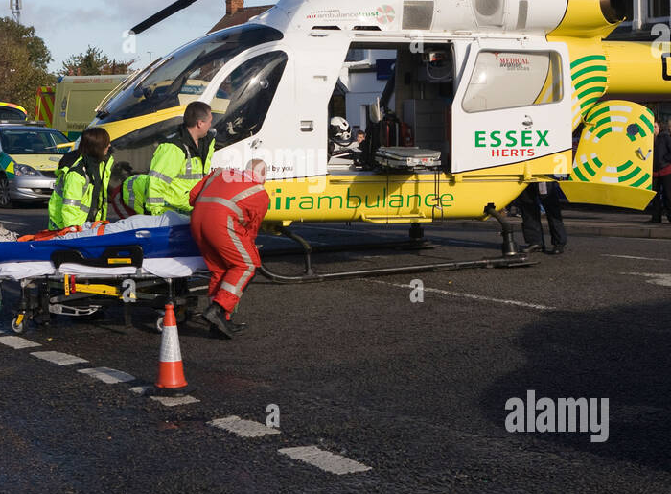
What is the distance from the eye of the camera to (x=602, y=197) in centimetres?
1528

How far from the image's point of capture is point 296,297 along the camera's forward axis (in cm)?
1254

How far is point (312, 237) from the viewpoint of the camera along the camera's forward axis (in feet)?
59.4

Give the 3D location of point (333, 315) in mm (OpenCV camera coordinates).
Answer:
(-25, 636, 11474)

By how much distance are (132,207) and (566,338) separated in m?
4.34

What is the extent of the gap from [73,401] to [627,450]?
3579 millimetres

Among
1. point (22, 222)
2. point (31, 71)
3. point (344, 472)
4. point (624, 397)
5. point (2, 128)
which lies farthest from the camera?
point (31, 71)

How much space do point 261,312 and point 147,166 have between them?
2.18m

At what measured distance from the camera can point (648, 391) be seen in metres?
8.37

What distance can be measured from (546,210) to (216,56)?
5148 mm

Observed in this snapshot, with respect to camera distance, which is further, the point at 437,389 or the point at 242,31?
the point at 242,31

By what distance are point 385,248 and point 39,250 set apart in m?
6.12

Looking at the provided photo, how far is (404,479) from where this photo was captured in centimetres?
645

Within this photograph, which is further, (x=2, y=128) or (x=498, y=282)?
(x=2, y=128)

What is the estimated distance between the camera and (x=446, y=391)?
8.44m

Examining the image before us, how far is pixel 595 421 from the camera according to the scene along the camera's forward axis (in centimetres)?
760

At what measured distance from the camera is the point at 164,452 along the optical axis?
6.91 m

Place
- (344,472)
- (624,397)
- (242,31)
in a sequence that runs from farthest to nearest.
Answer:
(242,31), (624,397), (344,472)

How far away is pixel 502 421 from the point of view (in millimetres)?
7650

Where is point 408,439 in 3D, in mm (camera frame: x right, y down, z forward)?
(427, 1126, 7218)

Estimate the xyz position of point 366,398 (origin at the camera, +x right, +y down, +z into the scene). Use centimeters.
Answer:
(21, 101, 823)

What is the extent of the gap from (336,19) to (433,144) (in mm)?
2608

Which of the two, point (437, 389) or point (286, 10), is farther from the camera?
point (286, 10)
